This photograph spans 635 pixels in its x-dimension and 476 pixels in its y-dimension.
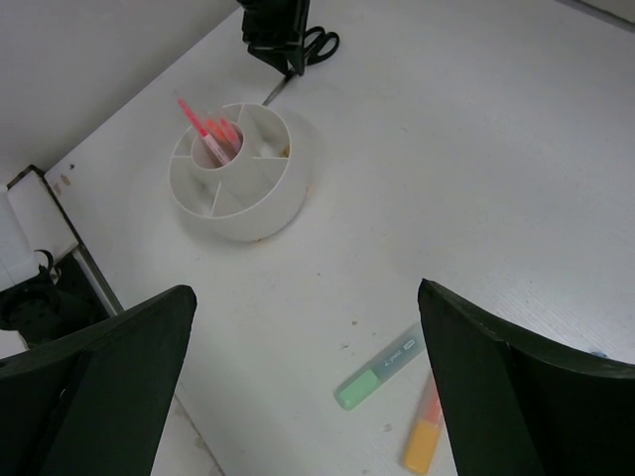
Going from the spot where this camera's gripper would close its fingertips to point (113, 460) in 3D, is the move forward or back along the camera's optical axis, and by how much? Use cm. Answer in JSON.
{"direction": "back", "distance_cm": 5.7}

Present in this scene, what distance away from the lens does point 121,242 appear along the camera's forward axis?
54.6 cm

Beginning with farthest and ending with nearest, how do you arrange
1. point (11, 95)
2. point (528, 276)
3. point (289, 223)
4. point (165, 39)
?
point (165, 39), point (11, 95), point (289, 223), point (528, 276)

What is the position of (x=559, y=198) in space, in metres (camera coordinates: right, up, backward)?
(0.263, 0.046, -0.426)

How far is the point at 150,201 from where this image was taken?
56.0 centimetres

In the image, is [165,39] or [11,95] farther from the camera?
[165,39]

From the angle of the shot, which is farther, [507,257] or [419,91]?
[419,91]

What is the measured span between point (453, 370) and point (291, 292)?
0.36 meters

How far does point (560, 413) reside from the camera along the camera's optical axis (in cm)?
6.2

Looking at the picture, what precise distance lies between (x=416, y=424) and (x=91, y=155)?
1.998 ft

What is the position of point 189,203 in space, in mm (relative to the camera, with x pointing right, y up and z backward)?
(-149, 42, -448)

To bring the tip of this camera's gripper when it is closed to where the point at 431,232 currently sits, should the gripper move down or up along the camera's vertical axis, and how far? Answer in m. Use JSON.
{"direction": "up", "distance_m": 0.028}

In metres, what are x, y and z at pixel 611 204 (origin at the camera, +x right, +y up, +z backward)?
(0.310, 0.038, -0.411)

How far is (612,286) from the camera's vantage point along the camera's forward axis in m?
0.38

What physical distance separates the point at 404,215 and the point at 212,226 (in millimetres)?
219

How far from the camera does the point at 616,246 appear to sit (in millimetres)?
395

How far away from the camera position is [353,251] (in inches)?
18.09

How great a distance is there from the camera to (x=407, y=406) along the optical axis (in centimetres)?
38.7

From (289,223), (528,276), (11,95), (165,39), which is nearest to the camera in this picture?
(528,276)

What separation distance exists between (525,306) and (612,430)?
382 millimetres

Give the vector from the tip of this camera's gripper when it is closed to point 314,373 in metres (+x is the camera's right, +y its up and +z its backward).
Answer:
(0.000, -0.123, -0.271)

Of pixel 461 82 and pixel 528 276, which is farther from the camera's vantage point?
pixel 461 82

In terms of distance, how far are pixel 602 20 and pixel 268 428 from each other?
0.65 metres

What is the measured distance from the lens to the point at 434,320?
0.13 m

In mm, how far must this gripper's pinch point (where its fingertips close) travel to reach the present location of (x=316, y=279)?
310

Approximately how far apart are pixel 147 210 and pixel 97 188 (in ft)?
0.35

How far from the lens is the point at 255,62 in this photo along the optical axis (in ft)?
2.00
